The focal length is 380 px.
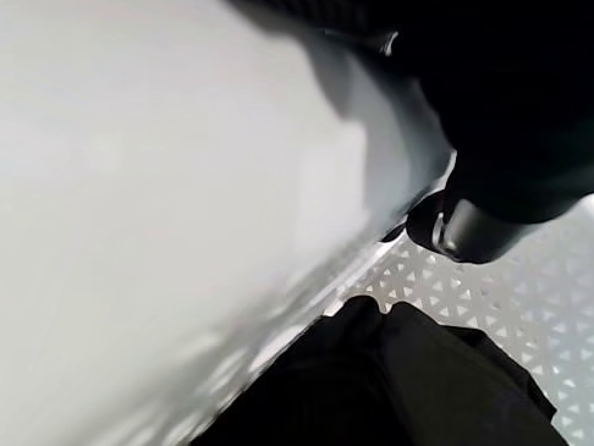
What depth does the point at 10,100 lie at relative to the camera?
0.117 ft

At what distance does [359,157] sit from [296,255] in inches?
0.81

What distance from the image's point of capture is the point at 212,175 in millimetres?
48

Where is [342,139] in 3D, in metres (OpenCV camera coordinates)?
(0.008, -0.014, 0.062)

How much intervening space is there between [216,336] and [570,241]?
0.683ft

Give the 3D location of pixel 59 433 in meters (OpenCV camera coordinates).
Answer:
(-0.029, 0.026, 0.050)

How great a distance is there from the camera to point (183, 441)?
0.09 meters

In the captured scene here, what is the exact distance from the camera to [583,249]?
19.2 cm

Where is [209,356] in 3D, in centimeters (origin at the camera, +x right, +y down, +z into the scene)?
(-1.4, 2.2, 6.4)

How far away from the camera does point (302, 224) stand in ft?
0.21

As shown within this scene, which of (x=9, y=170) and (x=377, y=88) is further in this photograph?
(x=377, y=88)

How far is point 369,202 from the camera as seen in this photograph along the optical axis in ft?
0.24

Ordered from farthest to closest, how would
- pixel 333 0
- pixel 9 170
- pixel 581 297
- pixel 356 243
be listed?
pixel 581 297
pixel 356 243
pixel 333 0
pixel 9 170

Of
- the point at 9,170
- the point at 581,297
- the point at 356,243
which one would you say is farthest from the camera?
the point at 581,297

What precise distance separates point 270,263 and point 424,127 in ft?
0.14

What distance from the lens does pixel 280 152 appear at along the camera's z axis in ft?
0.18

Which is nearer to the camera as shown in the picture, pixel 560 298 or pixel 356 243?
pixel 356 243

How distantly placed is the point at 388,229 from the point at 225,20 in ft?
0.20

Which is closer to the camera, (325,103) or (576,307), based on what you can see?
(325,103)

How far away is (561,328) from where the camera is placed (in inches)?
8.16

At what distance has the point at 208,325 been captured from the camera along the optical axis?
59 mm
